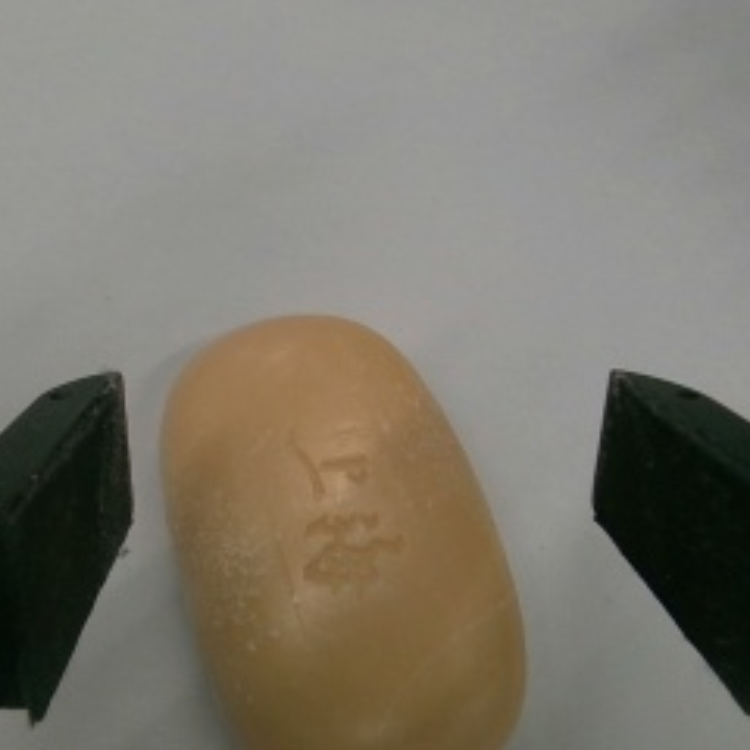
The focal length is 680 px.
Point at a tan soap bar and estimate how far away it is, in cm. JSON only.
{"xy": [351, 585], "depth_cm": 11.3}
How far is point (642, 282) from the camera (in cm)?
17.6
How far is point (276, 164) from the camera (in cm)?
19.0
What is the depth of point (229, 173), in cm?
18.8
